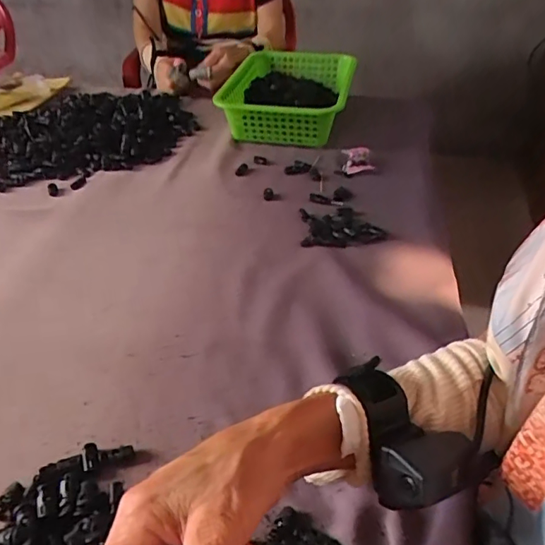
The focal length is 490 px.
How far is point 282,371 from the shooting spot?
0.483 meters

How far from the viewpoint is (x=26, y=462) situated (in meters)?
0.410

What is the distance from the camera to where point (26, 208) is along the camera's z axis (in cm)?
72.1

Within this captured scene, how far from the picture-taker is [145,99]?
0.969 m

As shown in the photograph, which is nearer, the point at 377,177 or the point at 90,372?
the point at 90,372

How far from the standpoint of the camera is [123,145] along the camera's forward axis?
0.811 metres

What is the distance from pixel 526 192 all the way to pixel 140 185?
4.352 feet

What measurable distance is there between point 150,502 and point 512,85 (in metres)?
1.651

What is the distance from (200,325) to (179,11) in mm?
972

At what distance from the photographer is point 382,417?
30.3 cm

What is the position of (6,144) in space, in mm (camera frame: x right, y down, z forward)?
(-457, -220, 839)

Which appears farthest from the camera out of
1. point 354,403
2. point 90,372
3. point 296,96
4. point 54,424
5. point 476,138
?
point 476,138

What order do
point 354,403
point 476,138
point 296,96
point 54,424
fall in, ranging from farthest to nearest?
point 476,138
point 296,96
point 54,424
point 354,403

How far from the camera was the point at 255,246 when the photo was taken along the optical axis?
635 millimetres

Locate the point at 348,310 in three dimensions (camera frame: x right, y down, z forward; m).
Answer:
(0.082, 0.042, 0.530)

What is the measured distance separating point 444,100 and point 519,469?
136.6 centimetres

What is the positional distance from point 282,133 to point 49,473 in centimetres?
63.9

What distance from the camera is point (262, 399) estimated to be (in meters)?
0.458

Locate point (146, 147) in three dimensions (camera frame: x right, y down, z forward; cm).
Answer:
(-21.8, -21.5, 84.3)

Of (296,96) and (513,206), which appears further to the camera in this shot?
(513,206)

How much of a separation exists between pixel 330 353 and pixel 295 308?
7.2cm

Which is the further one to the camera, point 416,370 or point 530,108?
point 530,108

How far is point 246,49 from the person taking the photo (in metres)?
1.063
